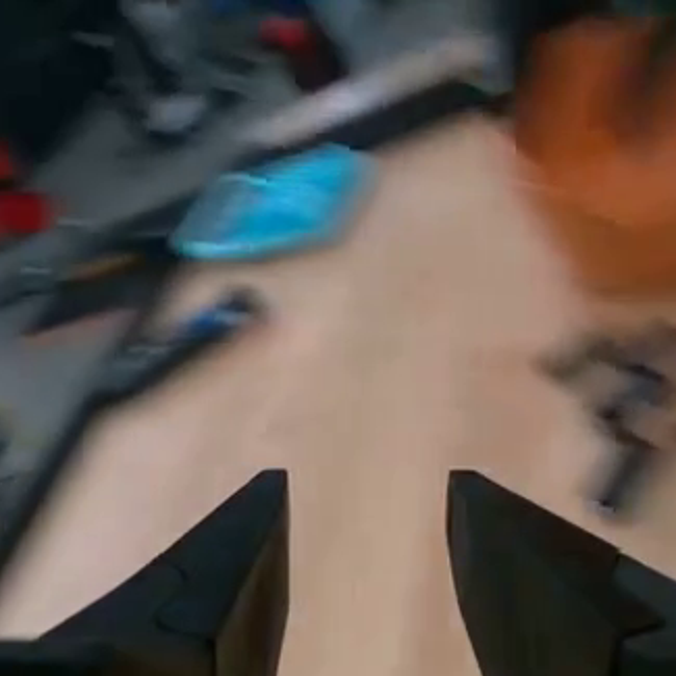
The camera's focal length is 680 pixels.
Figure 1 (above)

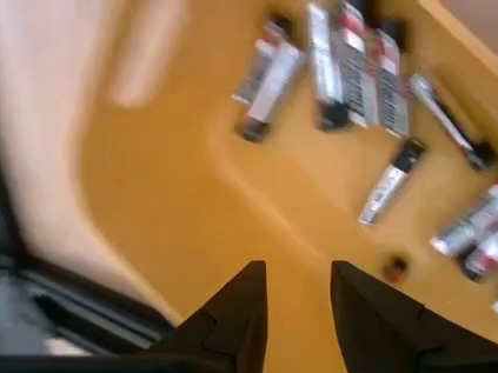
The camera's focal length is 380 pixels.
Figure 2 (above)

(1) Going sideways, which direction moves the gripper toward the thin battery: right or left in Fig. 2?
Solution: Right.
